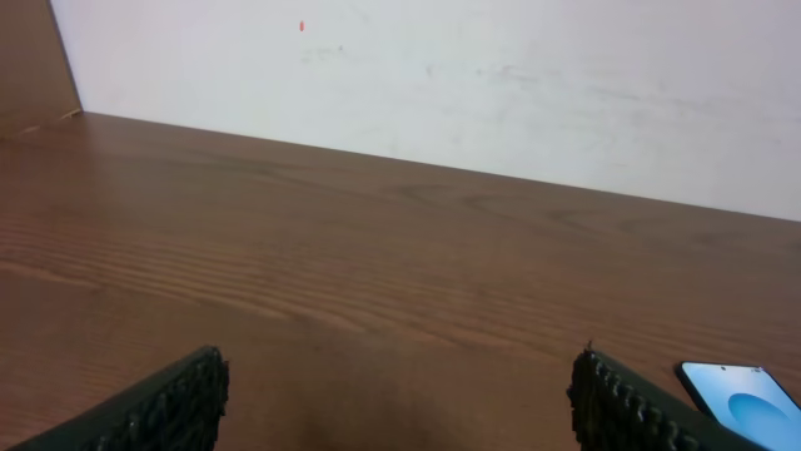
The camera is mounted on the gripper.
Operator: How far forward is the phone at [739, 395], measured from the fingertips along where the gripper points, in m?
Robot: 0.145 meters
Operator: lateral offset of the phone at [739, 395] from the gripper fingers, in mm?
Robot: right 252 millimeters
